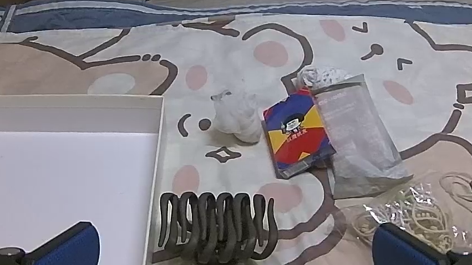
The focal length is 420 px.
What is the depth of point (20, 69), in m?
0.54
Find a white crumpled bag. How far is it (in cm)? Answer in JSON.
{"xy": [237, 116], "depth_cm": 43.5}
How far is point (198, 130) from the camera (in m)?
0.47
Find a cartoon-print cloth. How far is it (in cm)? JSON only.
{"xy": [404, 58], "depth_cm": 53.9}
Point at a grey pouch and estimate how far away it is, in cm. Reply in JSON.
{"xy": [365, 147], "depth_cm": 40.4}
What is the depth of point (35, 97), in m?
0.44
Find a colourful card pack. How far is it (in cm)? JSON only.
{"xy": [295, 138], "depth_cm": 42.3}
